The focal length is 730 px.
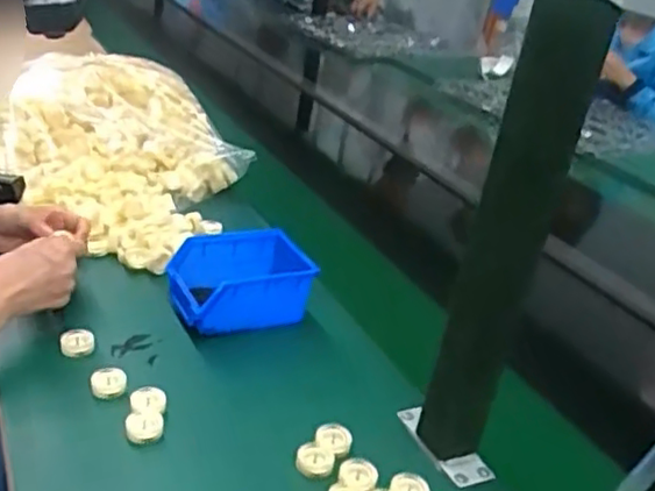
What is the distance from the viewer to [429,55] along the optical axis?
8.171 ft

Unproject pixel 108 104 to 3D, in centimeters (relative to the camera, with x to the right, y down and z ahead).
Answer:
(-34.2, -22.1, 111.5)

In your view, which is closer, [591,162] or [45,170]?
[45,170]

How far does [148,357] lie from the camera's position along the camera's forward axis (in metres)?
0.73

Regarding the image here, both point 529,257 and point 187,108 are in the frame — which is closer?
point 529,257

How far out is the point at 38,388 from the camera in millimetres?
685

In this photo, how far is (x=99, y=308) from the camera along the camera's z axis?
0.78 m

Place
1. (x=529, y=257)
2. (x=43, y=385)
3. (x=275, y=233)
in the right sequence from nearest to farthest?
(x=529, y=257), (x=43, y=385), (x=275, y=233)

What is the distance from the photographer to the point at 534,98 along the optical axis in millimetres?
538

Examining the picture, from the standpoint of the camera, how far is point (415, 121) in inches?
115.02

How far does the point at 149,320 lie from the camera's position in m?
0.77

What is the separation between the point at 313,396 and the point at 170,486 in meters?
0.17

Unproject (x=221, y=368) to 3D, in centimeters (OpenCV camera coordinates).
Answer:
(-10.8, 12.6, 73.8)

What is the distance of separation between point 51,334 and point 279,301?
24.0 centimetres

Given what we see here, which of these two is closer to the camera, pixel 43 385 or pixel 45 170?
pixel 43 385

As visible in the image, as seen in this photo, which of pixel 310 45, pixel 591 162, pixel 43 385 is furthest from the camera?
pixel 310 45

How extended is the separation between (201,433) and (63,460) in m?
0.12

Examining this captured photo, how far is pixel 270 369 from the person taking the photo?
0.74 metres

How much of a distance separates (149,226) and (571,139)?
1.759ft

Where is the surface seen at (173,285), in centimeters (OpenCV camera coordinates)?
(-17.0, 4.4, 79.7)

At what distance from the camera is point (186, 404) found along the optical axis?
2.192ft

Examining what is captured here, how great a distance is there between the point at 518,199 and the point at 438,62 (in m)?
2.02

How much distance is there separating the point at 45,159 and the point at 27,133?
4.5 cm
